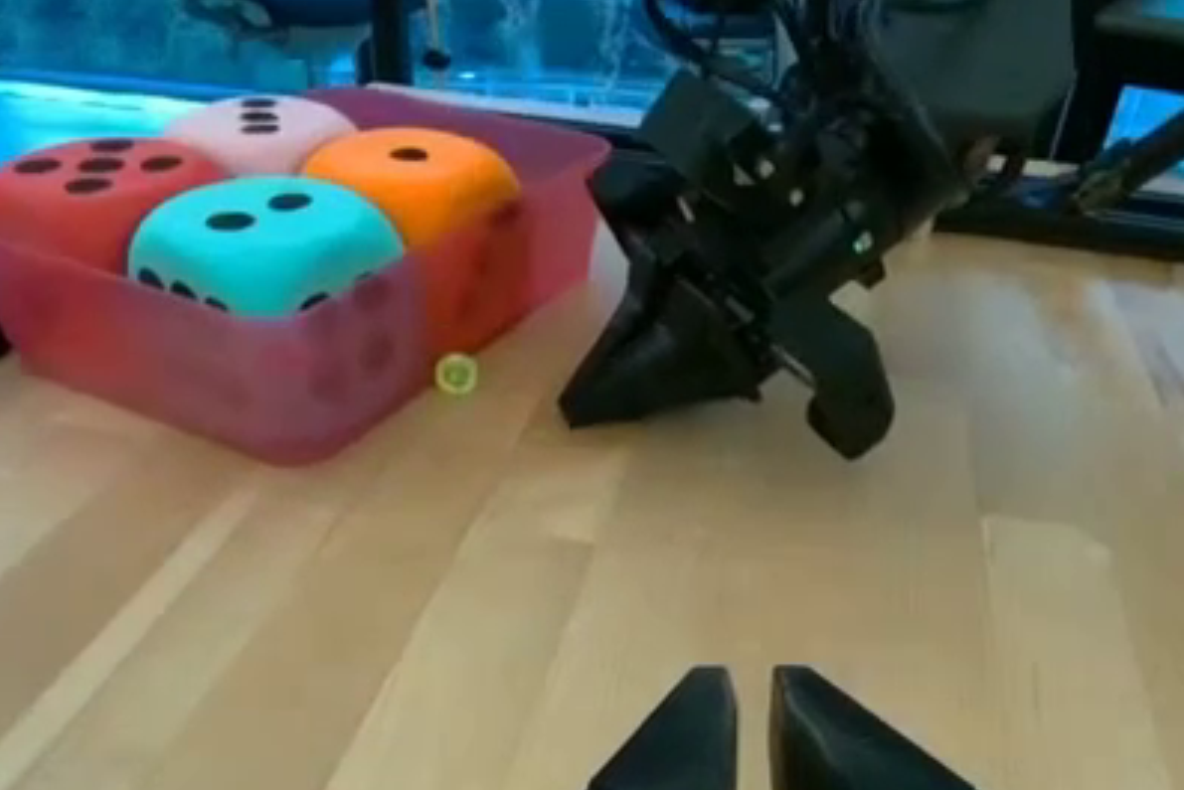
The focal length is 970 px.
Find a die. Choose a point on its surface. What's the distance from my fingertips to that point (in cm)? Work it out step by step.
Where the fingertips would meet: at (740, 707), depth ~ 11.0 cm
Die: at (254, 245), depth ~ 34.1 cm
Ahead = object depth - fingertip depth = 34.1 - 11.0 = 23.1 cm
Right of the fingertips ~ -15.0 cm
Down from the fingertips ~ -12.3 cm
Total distance = sqrt(ahead**2 + right**2 + down**2) = sqrt(23.1**2 + (-15.0)**2 + (-12.3)**2) = 30.2 cm
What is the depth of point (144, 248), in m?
0.349
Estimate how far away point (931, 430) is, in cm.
42.5
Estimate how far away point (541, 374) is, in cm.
44.2
